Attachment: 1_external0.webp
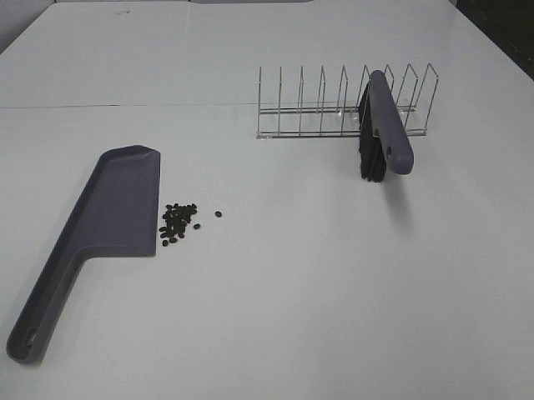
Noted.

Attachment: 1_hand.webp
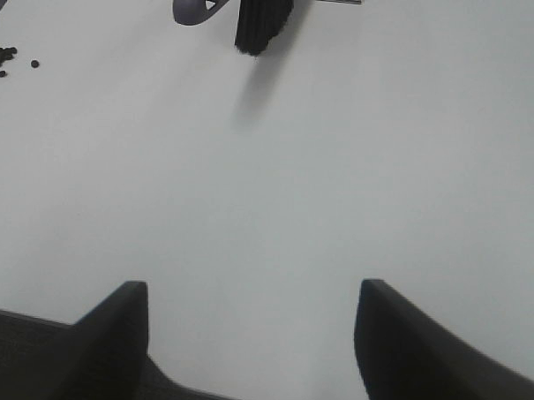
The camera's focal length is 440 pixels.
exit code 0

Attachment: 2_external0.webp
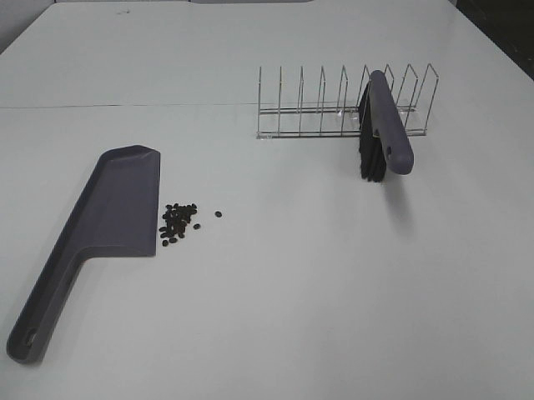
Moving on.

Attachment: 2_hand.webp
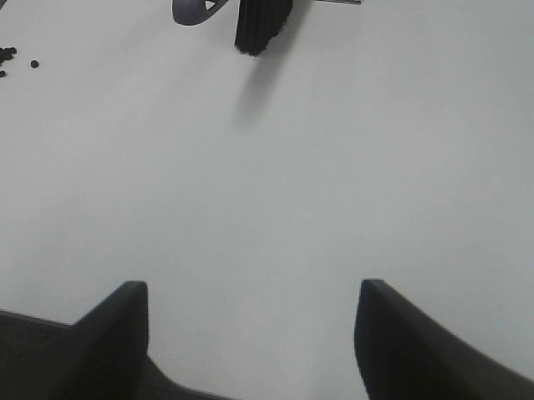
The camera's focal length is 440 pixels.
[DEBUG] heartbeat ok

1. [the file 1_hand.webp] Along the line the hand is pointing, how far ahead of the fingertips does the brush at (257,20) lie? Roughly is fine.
About 17 in.
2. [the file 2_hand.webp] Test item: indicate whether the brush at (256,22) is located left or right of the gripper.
Right, judging by the image.
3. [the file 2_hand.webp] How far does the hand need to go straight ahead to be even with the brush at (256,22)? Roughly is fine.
About 17 in.
